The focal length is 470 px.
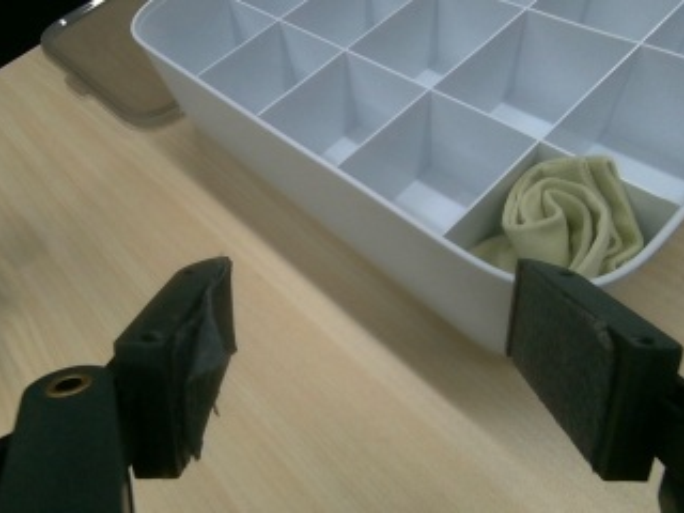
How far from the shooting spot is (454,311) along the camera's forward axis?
0.200 m

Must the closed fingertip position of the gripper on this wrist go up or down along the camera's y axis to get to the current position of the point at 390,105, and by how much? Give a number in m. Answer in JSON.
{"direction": "up", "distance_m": 0.093}

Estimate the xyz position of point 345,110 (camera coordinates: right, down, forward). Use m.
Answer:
(0.002, -0.092, 0.292)

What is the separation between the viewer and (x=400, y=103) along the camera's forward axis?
0.260m

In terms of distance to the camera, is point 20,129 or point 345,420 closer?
point 345,420

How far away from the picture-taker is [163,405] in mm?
67

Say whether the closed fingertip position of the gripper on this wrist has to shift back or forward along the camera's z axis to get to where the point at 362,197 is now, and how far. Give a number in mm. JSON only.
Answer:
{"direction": "forward", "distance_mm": 69}

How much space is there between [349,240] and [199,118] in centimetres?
13.5

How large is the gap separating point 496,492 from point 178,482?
0.137 m

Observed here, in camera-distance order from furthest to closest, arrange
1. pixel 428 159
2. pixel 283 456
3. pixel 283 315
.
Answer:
pixel 428 159 → pixel 283 315 → pixel 283 456

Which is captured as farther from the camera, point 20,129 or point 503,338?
point 20,129

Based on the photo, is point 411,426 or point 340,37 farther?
point 340,37

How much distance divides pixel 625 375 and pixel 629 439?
1.0 cm

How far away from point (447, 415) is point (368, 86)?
0.184 m

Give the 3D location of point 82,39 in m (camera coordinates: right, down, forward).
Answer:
(-0.252, -0.210, 0.440)

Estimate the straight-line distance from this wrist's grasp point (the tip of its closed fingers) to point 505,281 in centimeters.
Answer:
5.6

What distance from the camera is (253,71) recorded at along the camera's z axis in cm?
30.2

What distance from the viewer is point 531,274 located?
9.4 centimetres

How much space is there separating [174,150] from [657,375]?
0.325m

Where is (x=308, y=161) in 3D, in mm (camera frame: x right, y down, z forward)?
(-14, -40, 194)

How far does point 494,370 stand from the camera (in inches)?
8.27

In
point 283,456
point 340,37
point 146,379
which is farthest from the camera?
point 340,37

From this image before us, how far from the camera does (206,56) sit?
323mm

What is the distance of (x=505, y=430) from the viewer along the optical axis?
19.6 centimetres

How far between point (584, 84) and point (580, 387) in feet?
0.766

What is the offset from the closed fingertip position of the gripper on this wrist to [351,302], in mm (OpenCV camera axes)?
(-1, 17, 128)

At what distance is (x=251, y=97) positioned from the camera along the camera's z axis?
0.311 metres
